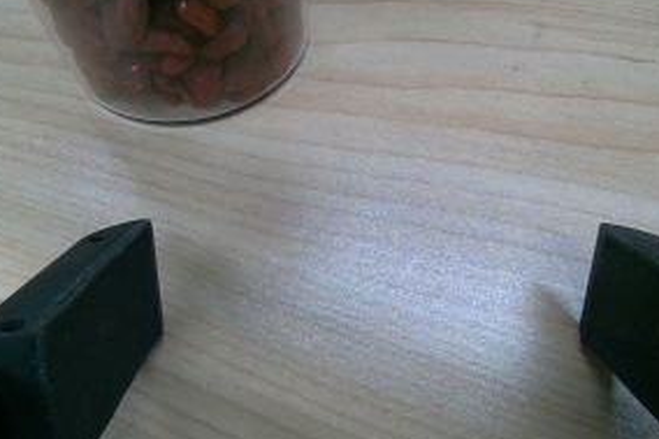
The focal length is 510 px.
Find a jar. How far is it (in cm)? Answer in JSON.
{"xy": [172, 10], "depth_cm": 9.9}
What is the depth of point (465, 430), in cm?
9.1
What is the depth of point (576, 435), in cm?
9.0
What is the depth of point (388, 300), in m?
0.102
